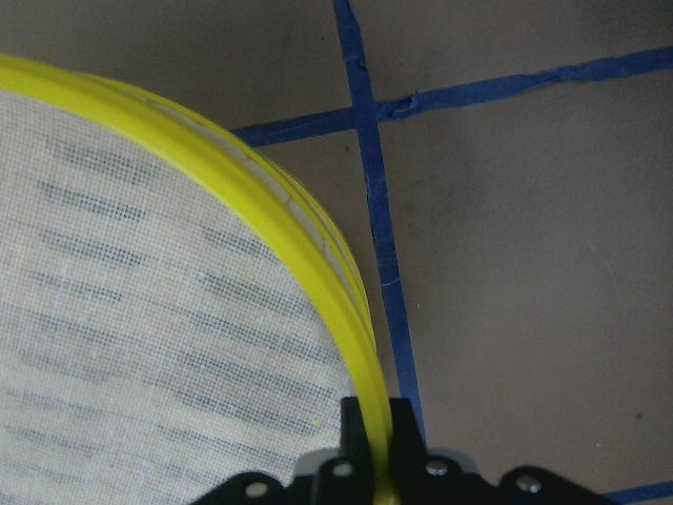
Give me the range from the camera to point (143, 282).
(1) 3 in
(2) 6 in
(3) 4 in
(2) 6 in
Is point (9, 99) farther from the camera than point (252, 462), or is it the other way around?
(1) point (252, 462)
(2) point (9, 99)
(1) point (252, 462)
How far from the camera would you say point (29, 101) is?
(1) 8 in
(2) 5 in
(2) 5 in
